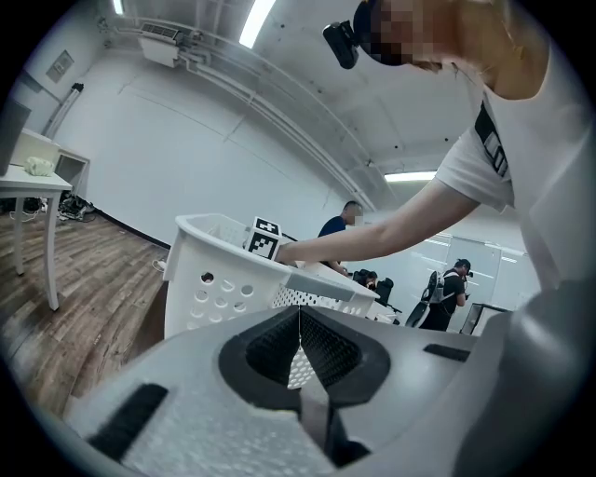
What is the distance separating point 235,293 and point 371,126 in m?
3.576

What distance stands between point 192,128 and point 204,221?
283.4cm

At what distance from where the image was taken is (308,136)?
215.9cm

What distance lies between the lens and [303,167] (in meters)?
2.879

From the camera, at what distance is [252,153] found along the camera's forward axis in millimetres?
2303

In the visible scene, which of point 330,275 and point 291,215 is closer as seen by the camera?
point 330,275

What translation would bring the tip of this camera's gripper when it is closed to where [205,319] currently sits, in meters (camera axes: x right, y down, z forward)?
(-0.077, 0.008, -0.024)

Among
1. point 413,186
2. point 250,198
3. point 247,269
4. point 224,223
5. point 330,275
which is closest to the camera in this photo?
point 247,269

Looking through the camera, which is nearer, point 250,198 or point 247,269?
point 247,269

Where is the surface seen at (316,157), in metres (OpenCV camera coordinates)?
(0.380, -1.603, 2.602)

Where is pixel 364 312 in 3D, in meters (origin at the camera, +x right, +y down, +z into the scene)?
(0.095, 0.107, 0.173)

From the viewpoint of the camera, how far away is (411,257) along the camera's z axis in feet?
8.138

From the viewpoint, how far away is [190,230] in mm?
68

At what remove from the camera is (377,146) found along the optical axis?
2.670 metres

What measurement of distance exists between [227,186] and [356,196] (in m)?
2.897

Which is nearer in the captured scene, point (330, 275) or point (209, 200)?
point (330, 275)

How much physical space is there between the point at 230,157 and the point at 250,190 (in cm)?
69.0

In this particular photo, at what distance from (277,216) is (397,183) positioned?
3.372 m

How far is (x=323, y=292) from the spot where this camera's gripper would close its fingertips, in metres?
0.016

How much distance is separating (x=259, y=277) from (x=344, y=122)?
3611 mm

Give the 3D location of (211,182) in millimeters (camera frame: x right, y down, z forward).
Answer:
(-1435, -926, 2059)

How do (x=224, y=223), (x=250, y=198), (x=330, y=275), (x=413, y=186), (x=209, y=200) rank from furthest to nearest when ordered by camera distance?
(x=413, y=186), (x=250, y=198), (x=209, y=200), (x=224, y=223), (x=330, y=275)

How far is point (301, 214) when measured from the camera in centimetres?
304.0

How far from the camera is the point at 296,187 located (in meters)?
2.876

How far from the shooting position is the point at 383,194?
356.5 cm

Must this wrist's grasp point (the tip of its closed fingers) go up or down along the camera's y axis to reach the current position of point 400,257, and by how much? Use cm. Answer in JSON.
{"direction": "down", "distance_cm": 39.8}

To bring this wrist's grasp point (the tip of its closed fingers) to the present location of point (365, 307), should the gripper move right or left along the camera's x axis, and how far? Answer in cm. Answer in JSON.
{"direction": "right", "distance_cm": 8.6}
